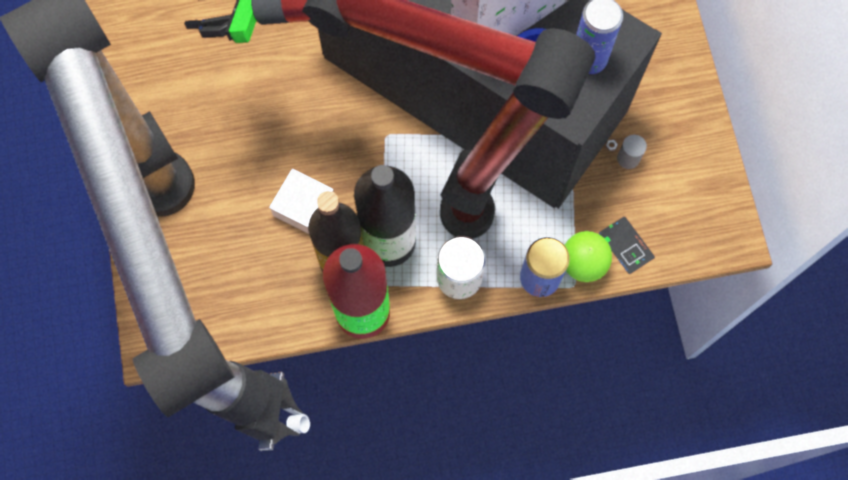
Can you tell me which is farther away, the box at <297, 200> or the spot at pixel <410, 358>?
[A] the spot at pixel <410, 358> [B] the box at <297, 200>
A
Camera-to-cylinder at <631, 151> range?
[A] 9.2ft [B] 5.9ft
B
Does the spot at pixel <749, 403> or the spot at pixel <559, 258> sit farther from the camera?
[A] the spot at pixel <559, 258> [B] the spot at pixel <749, 403>
B
From the camera, how far is the can at <460, 267>?
[A] 5.5ft [B] 1.4ft [C] 3.5ft [D] 2.2ft
A
Depth estimate for the card at <627, 245>, please.
[A] 5.9ft [B] 3.1ft
A
Which lies at a shorter distance from the camera: the spot at pixel <439, 385> or the spot at pixel <515, 147>?
[A] the spot at pixel <515, 147> [B] the spot at pixel <439, 385>
A
